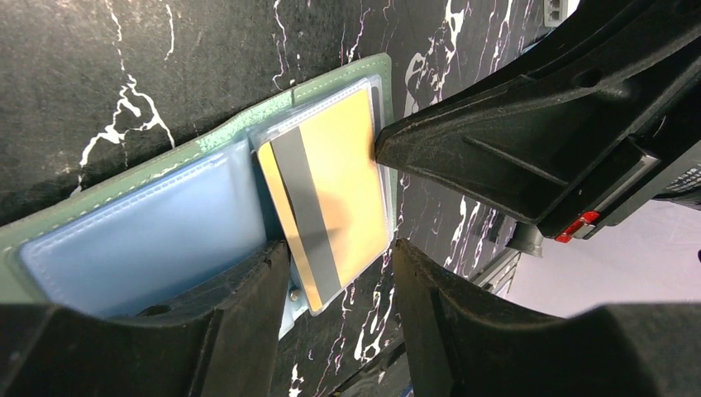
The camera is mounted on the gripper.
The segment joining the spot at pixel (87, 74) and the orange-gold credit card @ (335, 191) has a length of 9.1 cm.
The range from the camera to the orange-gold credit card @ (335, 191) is 14.9 cm.
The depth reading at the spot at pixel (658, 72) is 12.4 cm.
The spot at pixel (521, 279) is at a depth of 71.9 cm.
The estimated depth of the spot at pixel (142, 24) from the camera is 8.8 cm.
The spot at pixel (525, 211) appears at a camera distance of 16.4 cm.
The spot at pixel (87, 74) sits 8.2 cm from the camera.
